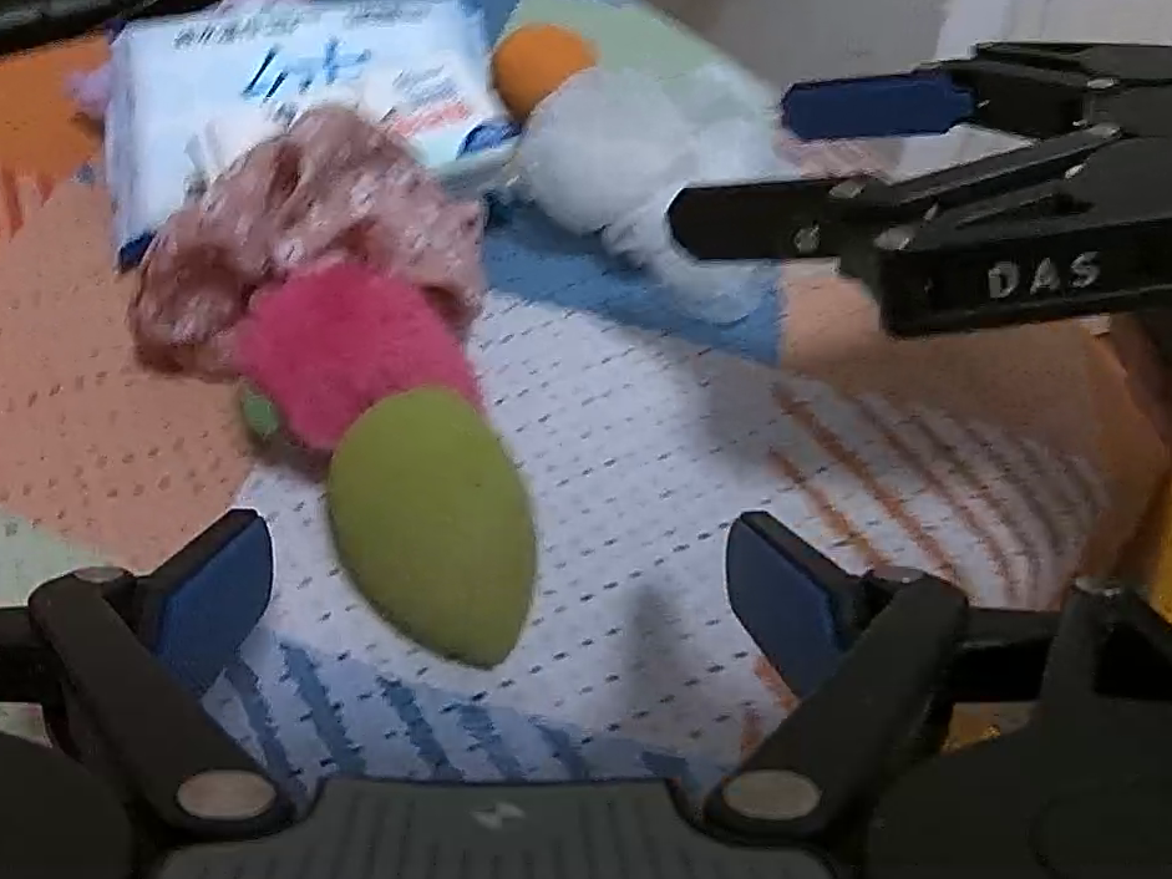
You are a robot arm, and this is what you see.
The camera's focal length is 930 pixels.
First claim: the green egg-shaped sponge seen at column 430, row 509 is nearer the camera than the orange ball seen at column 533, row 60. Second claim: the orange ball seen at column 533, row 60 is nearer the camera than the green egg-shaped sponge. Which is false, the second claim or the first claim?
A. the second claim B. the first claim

A

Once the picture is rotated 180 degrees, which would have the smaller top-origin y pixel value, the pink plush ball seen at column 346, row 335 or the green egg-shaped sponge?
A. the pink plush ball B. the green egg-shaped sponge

B

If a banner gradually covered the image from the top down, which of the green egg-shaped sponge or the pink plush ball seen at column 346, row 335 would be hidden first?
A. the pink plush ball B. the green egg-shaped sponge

A

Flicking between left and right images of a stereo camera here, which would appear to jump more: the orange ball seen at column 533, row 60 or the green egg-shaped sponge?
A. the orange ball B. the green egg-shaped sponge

B

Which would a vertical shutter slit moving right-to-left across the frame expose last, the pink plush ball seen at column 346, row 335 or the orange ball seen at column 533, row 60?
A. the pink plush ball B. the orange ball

A

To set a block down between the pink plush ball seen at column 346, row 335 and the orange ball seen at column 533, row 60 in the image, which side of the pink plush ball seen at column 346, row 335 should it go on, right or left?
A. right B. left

A

